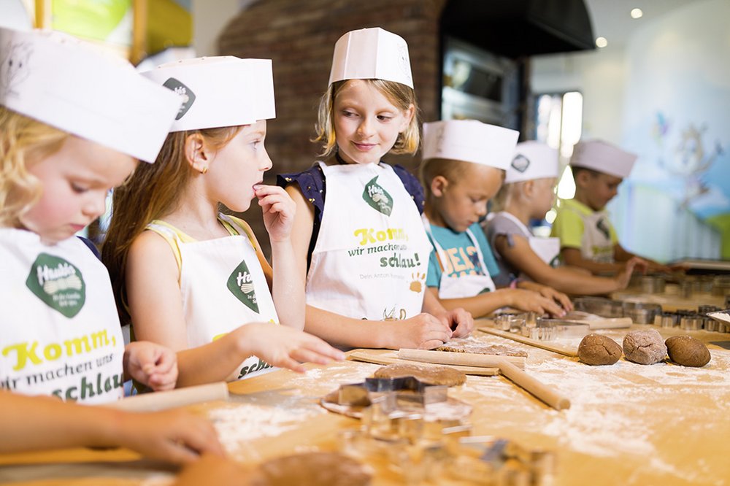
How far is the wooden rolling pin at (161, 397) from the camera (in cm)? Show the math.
Endpoints: (105, 405), (227, 387)
Actual size ≈ 17.9 cm
Size in the image = √((227 − 105)² + (405 − 387)²) = 123 px
Focal length ≈ 650 px
Depth = focal length × actual size ÷ size in the image = 650 × 17.9 ÷ 123 = 94.6 cm
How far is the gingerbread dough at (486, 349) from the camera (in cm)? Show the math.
Endpoints: (435, 349), (527, 356)
Actual size ≈ 19.8 cm
Size in the image = √((527 − 435)² + (356 − 349)²) = 92 px
Depth = focal length × actual size ÷ size in the image = 650 × 19.8 ÷ 92 = 139.9 cm
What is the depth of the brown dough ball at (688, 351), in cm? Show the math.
Endpoints: (667, 351), (709, 351)
Actual size ≈ 9.0 cm
Size in the image = 709 − 667 = 42 px
Depth = focal length × actual size ÷ size in the image = 650 × 9.0 ÷ 42 = 139.3 cm
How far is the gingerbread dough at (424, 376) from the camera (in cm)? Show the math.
Endpoints: (378, 368), (466, 379)
Actual size ≈ 15.4 cm
Size in the image = √((466 − 378)² + (379 − 368)²) = 89 px
Depth = focal length × actual size ÷ size in the image = 650 × 15.4 ÷ 89 = 112.5 cm
